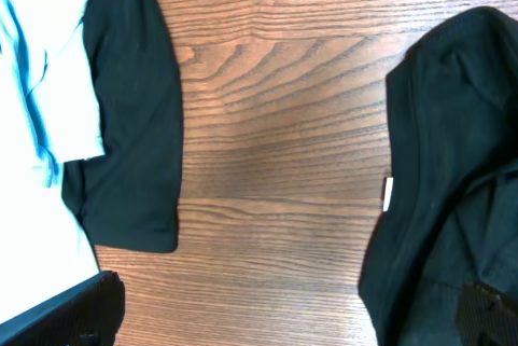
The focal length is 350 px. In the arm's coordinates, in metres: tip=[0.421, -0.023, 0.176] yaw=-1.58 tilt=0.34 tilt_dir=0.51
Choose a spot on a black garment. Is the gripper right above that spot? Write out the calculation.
Black garment: pixel (511, 217)
Where the gripper would land: (332, 173)
Gap right in the image: about 0.121 m
Gap up in the image: about -0.020 m
Image right, in the arm's axes = (cos(yaw), sin(yaw)) = (cos(-1.58), sin(-1.58)) = (-0.009, -1.000)
Image up, in the arm's axes = (-sin(yaw), cos(yaw)) = (1.000, -0.009)
Move = gap right * image right + gap up * image up = 0.121 * (-0.009, -1.000) + (-0.020) * (1.000, -0.009) = (-0.021, -0.121) m
Goal = tip + move = (0.421, -0.023) + (-0.021, -0.121) = (0.400, -0.144) m
Distance to move = sqrt((-0.021)^2 + (-0.121)^2) = 0.123 m
Lined up (within 0.02 m)? 0.123 >= 0.02, so no
